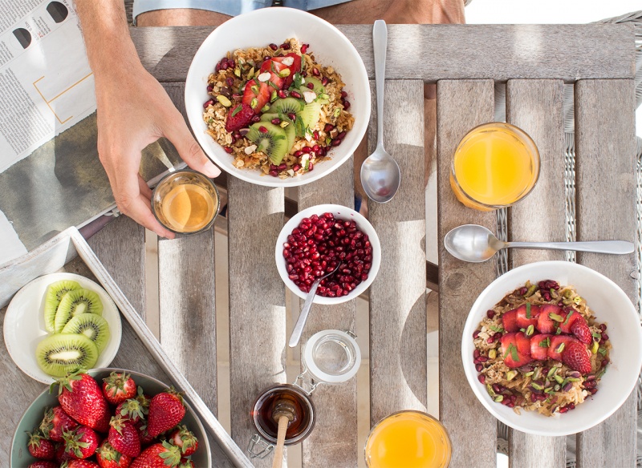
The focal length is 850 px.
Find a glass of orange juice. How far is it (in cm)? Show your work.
Location: (494, 167)
Edges: (458, 199), (528, 135)
Size in pixels = √((528 − 458)² + (199 − 135)²) = 95 px
Actual size ≈ 9.3 cm
Distance = focal length × actual size ÷ size in pixels = 850 × 9.3 ÷ 95 = 83.2 cm
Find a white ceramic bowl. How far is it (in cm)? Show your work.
Location: (264, 36)
Edges: (188, 71), (368, 89)
Size in pixels = √((368 − 188)² + (89 − 71)²) = 181 px
Actual size ≈ 17.0 cm
Distance = focal length × actual size ÷ size in pixels = 850 × 17.0 ÷ 181 = 79.8 cm
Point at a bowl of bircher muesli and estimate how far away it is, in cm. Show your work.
Location: (277, 98)
Edges: (188, 72), (367, 122)
Size in pixels = √((367 − 188)² + (122 − 72)²) = 186 px
Actual size ≈ 17.5 cm
Distance = focal length × actual size ÷ size in pixels = 850 × 17.5 ÷ 186 = 80.0 cm
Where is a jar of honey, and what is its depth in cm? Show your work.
Location: (297, 396)
Edges: (250, 457), (351, 333)
Size in pixels = √((351 − 250)² + (457 − 333)²) = 160 px
Actual size ≈ 15.5 cm
Distance = focal length × actual size ÷ size in pixels = 850 × 15.5 ÷ 160 = 82.3 cm
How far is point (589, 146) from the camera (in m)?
0.85
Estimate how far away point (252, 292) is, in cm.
83.9
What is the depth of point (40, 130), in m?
0.83
